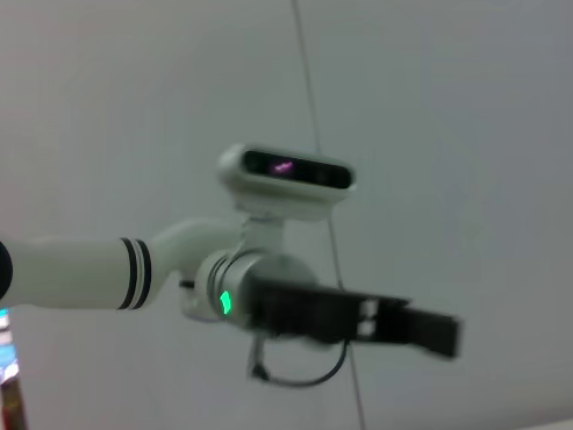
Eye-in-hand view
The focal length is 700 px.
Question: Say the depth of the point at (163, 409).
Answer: ~774 mm

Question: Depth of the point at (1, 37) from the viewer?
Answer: ~744 mm

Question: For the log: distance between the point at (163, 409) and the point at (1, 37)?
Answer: ~430 mm

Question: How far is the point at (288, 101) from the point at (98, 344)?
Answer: ~335 mm

